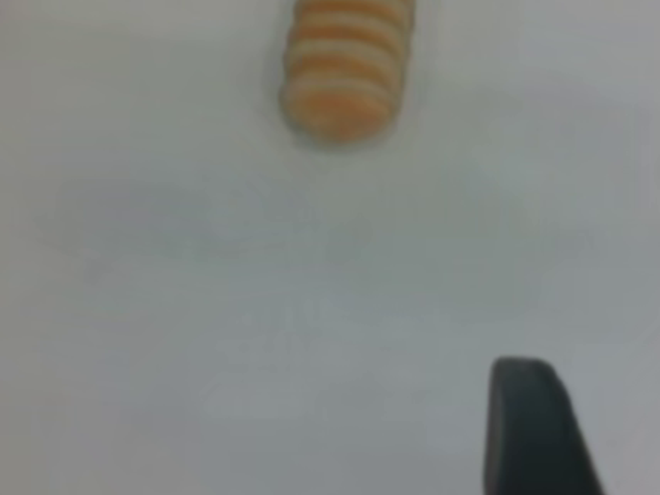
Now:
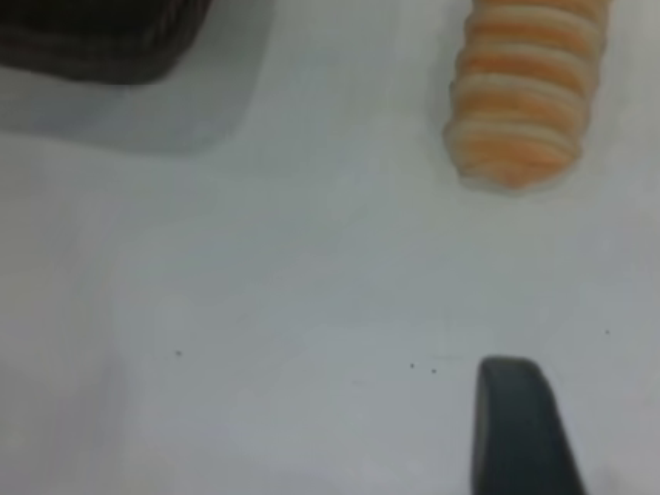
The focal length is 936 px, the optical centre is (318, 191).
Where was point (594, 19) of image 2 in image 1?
[404, 0]
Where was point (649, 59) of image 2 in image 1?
[452, 43]
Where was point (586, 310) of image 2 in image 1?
[410, 246]
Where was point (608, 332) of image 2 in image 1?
[429, 263]
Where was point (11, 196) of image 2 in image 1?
out of view
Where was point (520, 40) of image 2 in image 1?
[343, 12]
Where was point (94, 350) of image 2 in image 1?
out of view
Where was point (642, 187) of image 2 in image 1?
[452, 144]
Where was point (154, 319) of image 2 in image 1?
[6, 272]
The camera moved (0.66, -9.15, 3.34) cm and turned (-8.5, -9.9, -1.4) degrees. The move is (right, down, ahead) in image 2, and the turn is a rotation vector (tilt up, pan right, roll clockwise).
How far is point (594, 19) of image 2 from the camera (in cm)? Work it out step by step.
Match in image 1: (404, 0)
Lens distortion: small
With the camera's turn undone = (404, 0) rotated by (8.5, 9.9, 1.4) degrees = (586, -155)
Shift in y = -155 - 19 = -174 px
Pixels from centre = -155 - 191 = -346 px
Depth = (focal length * move down - pixels from centre * move ahead) / shift = (936 * (-9.15) - (-346) * 3.34) / (-174) = (-8564.4 - (-1155.64)) / (-174) = -7408.76 / (-174) = 42.6 cm
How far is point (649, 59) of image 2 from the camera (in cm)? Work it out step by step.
Match in image 1: (452, 43)
Lens distortion: small
With the camera's turn undone = (452, 43) rotated by (8.5, 9.9, 1.4) degrees = (637, -108)
Shift in y = -108 - 59 = -167 px
Pixels from centre = -108 - 191 = -299 px
Depth = (focal length * move down - pixels from centre * move ahead) / shift = (936 * (-9.15) - (-299) * 3.34) / (-167) = (-8564.4 - (-998.66)) / (-167) = -7565.74 / (-167) = 45.3 cm
